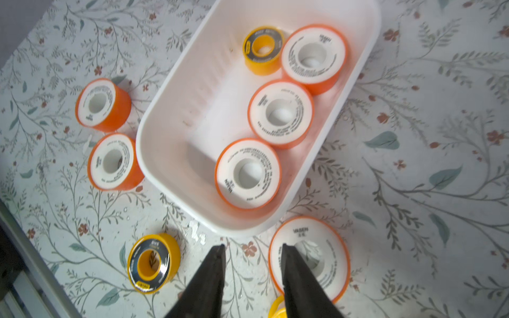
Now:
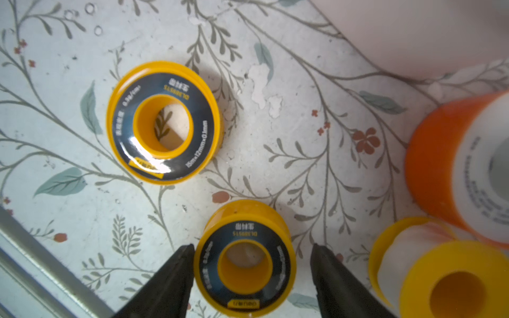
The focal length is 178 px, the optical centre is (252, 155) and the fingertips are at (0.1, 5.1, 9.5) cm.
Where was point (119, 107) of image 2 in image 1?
[132, 258]
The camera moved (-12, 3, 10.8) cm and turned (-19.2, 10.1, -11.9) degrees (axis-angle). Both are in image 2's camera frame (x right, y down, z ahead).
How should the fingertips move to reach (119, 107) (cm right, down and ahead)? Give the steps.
In image 1: (132, 258)
Lens distortion: small, but non-square pixels can throw off triangulation
Depth ≈ 8.6 cm
Right of the camera = (x − centre x) × depth / focal length = (119 − 252) × 8.6 / 178 = -6.4 cm
Down from the camera = (y − centre y) × depth / focal length = (107 − 155) × 8.6 / 178 = -2.3 cm
From the fingertips = (right, down, depth) − fingertips = (-6.4, -2.3, 8.6) − (0.1, 5.1, 9.5) = (-6.5, -7.4, -0.9) cm
Would closing now pinch that exact spot? no
